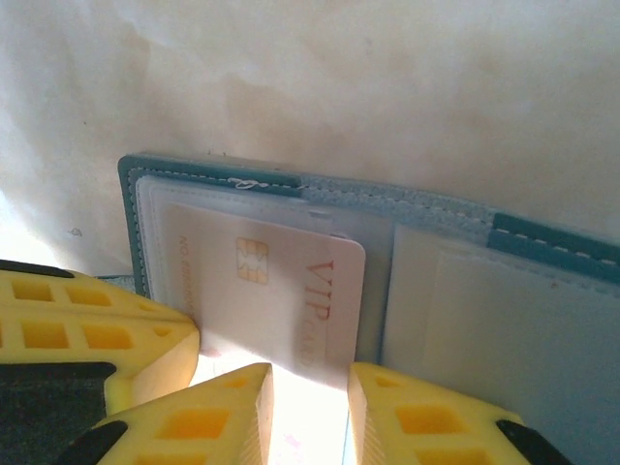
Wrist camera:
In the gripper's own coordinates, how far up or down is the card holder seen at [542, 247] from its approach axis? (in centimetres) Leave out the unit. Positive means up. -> 4.0
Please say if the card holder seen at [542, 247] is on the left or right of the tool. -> right
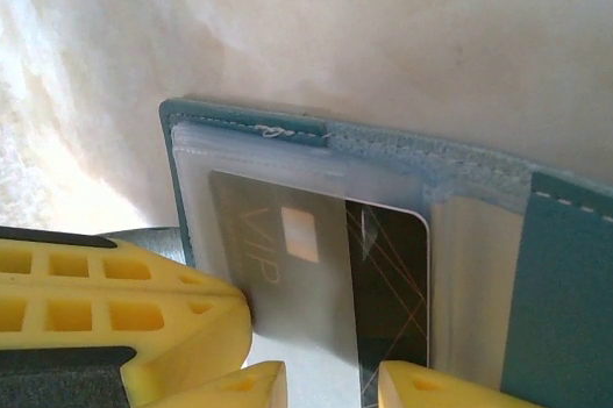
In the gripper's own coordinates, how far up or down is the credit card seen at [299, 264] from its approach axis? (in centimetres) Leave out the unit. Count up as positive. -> 1.9
